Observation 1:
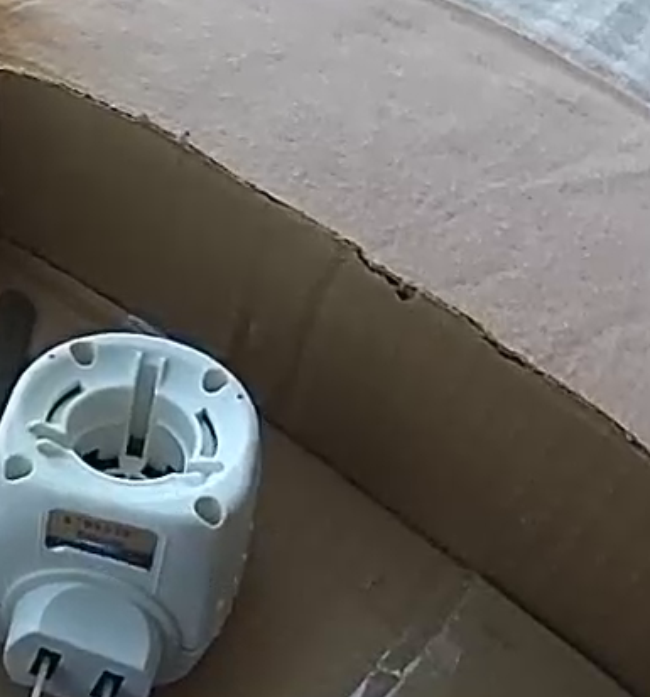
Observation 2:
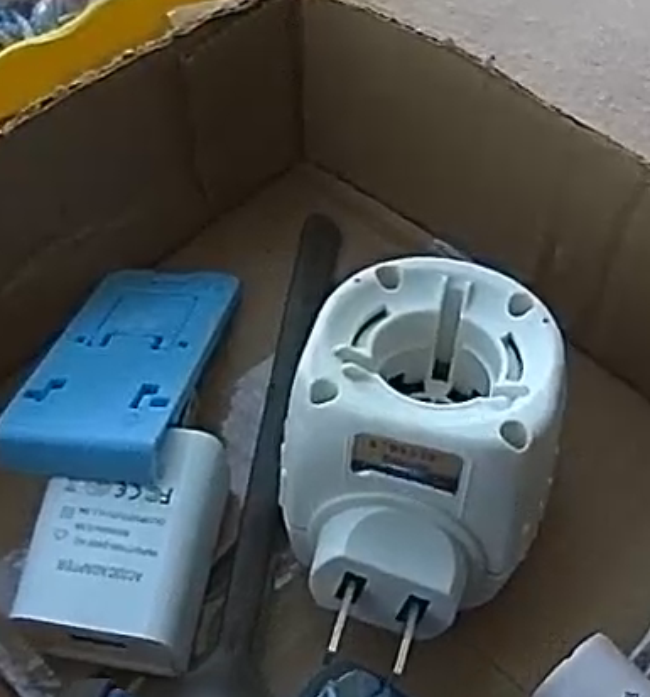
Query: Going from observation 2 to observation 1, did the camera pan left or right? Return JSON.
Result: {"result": "right"}
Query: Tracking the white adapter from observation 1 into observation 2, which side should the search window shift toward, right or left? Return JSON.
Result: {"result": "right"}
